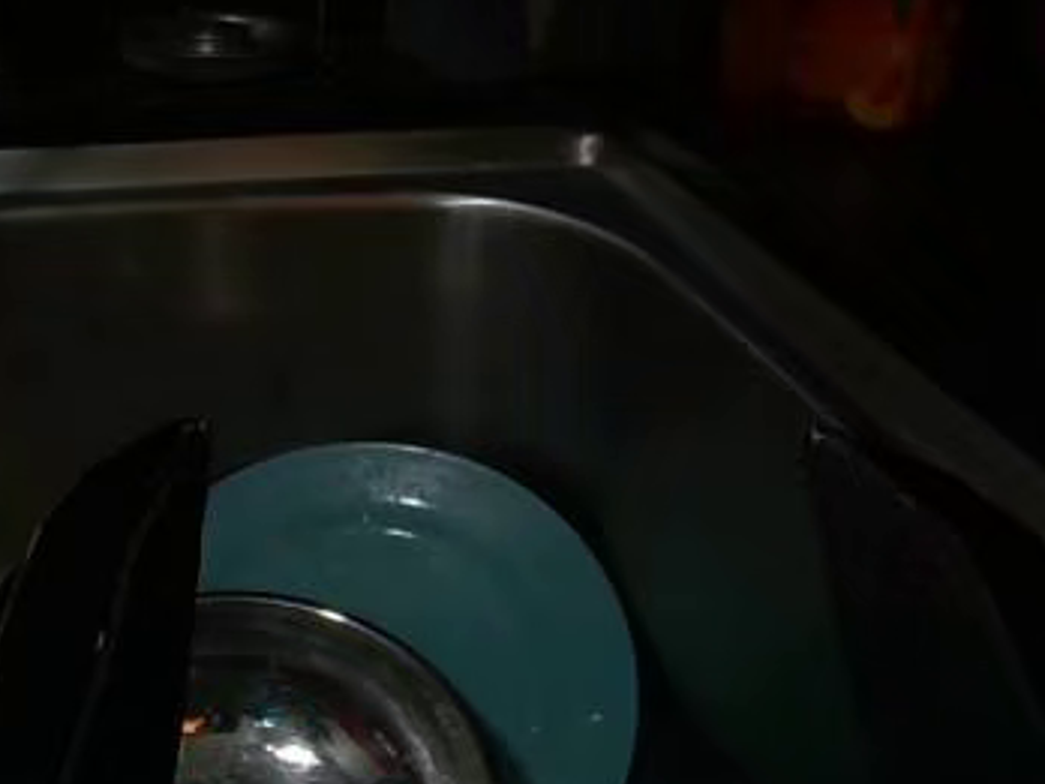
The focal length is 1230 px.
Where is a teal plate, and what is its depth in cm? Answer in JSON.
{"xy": [472, 566], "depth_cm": 50.1}
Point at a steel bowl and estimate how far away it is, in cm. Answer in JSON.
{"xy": [310, 779], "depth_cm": 38.6}
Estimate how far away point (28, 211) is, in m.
0.45
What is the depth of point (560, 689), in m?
0.46
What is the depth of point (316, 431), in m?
0.52
